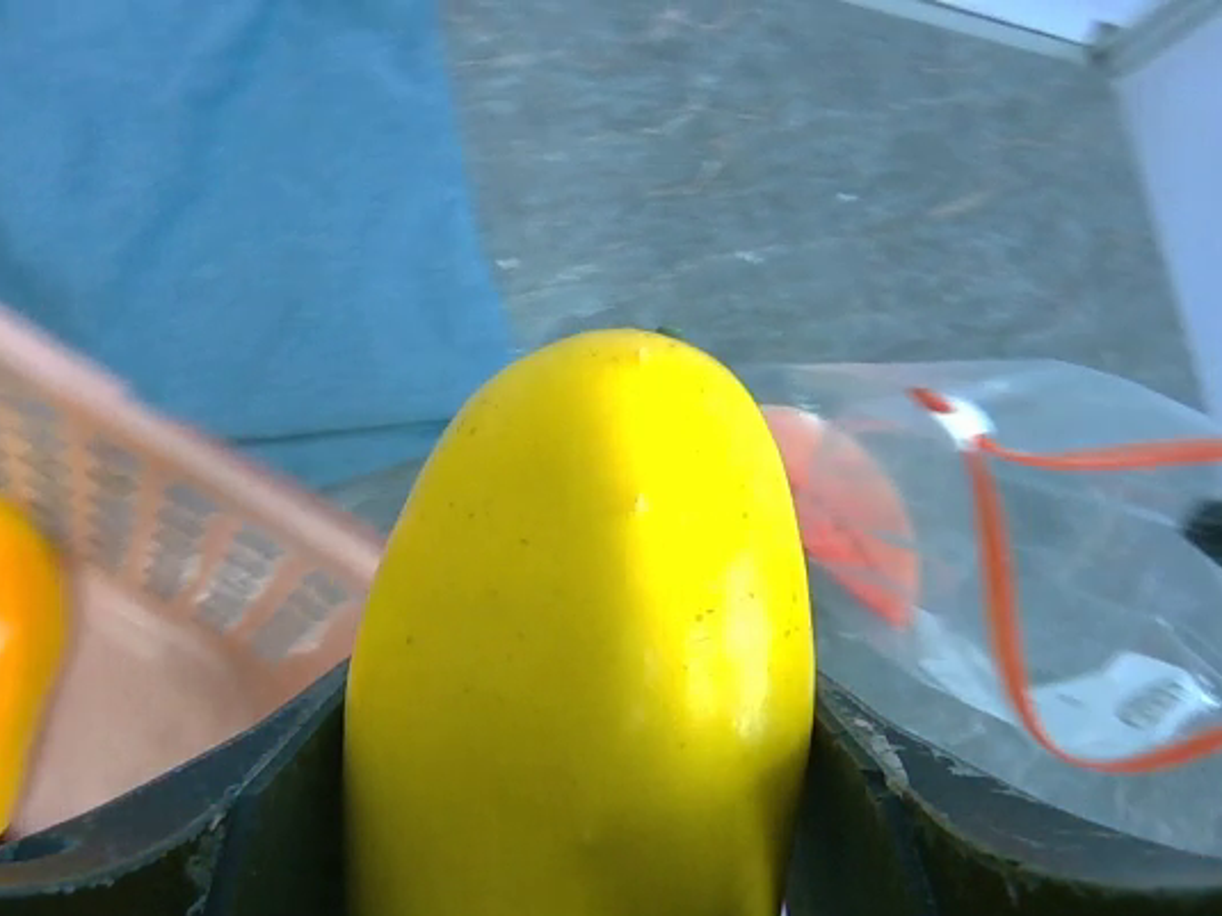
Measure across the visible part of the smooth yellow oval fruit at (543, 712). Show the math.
True size: about 5.5 cm
Edge pixels: (346, 712), (812, 712)
Size in the image = 812 - 346 = 466 px
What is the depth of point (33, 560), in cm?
30.5
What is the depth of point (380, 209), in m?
0.43
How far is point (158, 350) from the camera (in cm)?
37.0
